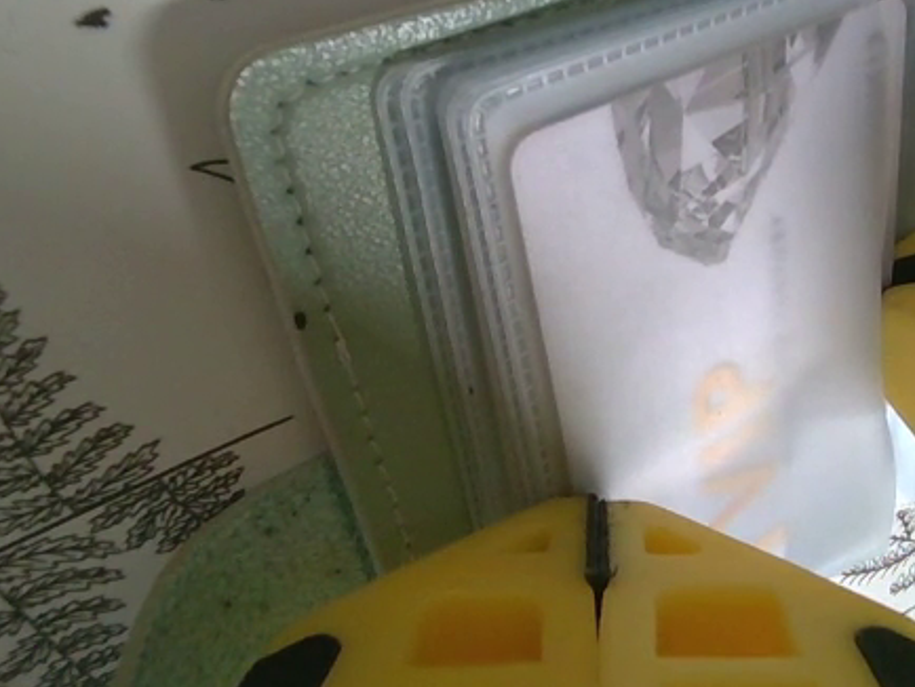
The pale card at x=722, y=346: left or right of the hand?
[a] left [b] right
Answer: b
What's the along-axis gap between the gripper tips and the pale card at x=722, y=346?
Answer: 1.2 cm
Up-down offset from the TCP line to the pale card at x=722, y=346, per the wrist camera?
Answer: up 1.8 cm
